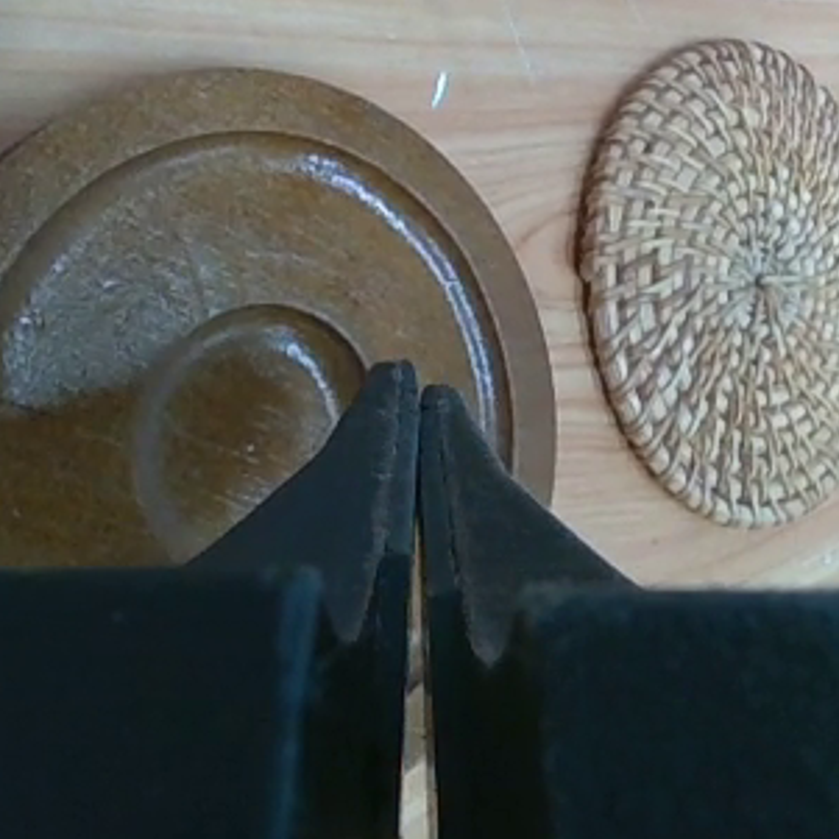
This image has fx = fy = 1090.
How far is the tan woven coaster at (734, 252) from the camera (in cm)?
23.5
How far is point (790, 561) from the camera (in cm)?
24.6
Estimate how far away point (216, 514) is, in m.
0.154
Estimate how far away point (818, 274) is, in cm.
25.1
